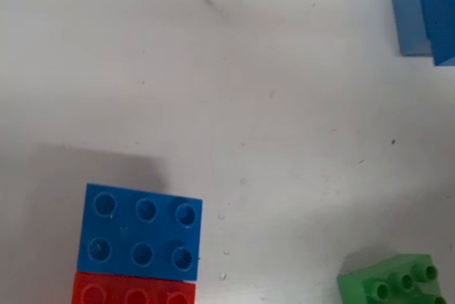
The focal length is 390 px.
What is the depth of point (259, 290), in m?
0.205
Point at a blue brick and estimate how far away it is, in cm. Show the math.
Position in the image: (141, 230)
Edges: (82, 227), (199, 241)
Span in pixels = sqrt((199 - 82)^2 + (241 - 227)^2) = 118 px
True span: about 4.7 cm
Depth = focal length * true span / span in pixels = 390 * 4.7 / 118 = 15.5 cm
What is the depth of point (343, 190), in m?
0.225
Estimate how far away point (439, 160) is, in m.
0.245
